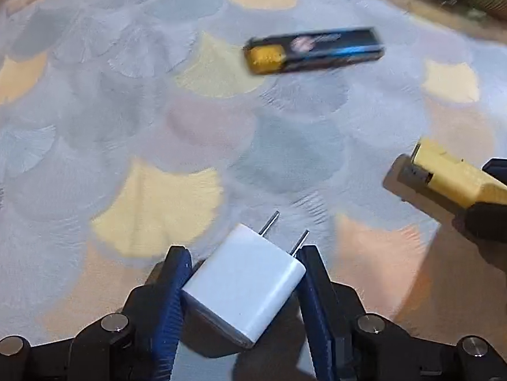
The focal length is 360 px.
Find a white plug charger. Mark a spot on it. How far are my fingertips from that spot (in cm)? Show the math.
Where the fingertips would meet: at (239, 256), depth ≈ 13.1 cm
White plug charger: at (242, 285), depth ≈ 9.3 cm
Ahead = object depth - fingertip depth = 9.3 - 13.1 = -3.8 cm
Right of the fingertips ≈ 0.1 cm
Down from the fingertips ≈ -0.2 cm
Straight-line distance = √(ahead² + right² + down²) = √((-3.8)² + 0.1² + (-0.2)²) = 3.8 cm
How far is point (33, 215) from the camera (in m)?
0.134
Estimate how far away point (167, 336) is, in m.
0.079
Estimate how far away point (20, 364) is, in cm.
5.8
